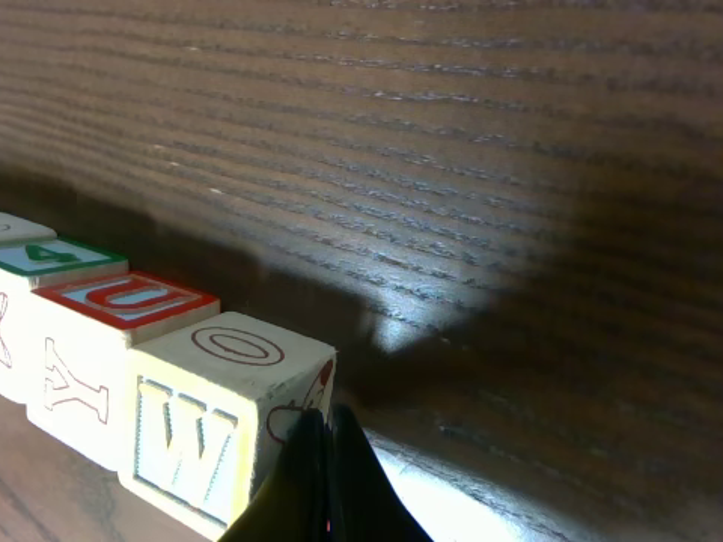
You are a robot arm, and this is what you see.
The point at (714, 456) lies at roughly 8.0 cm from the camera.
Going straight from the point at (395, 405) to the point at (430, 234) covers 3.5 cm.
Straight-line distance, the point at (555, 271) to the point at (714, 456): 3.6 cm.
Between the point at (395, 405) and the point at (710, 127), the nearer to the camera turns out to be the point at (710, 127).
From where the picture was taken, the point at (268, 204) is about 10.2 cm away.
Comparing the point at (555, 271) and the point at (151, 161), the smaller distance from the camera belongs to the point at (555, 271).
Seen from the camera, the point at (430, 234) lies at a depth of 9.1 cm.
